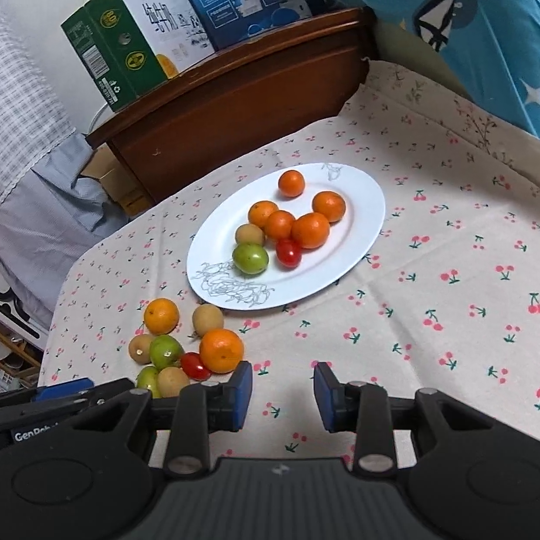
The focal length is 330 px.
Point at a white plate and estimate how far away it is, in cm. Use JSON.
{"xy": [327, 270], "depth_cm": 25.0}
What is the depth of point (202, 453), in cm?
6.1
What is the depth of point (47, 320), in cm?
74.3
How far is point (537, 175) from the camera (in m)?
0.189
